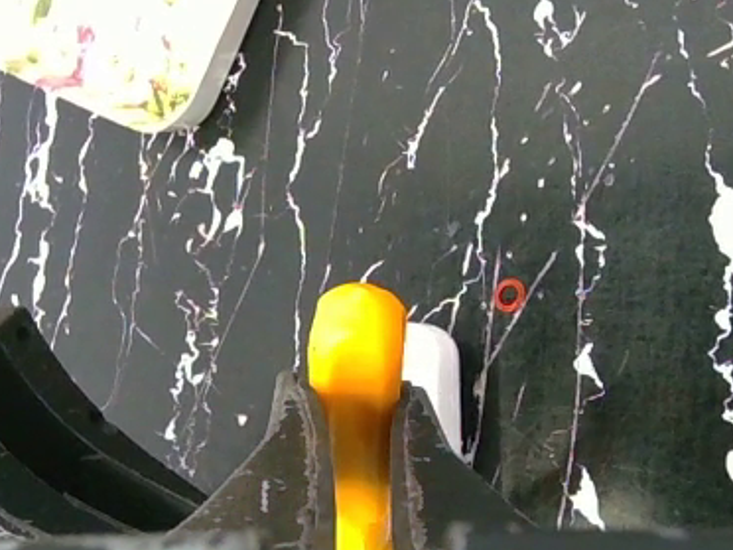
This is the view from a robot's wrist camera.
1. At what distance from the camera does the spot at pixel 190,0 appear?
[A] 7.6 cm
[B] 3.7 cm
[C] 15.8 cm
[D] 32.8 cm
D
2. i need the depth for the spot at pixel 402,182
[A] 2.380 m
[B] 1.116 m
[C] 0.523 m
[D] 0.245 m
D
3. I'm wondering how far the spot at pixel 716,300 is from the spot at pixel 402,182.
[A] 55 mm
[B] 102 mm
B
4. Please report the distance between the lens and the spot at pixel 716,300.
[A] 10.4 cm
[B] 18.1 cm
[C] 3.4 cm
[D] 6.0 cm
B
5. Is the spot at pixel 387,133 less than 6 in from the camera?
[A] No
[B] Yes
A
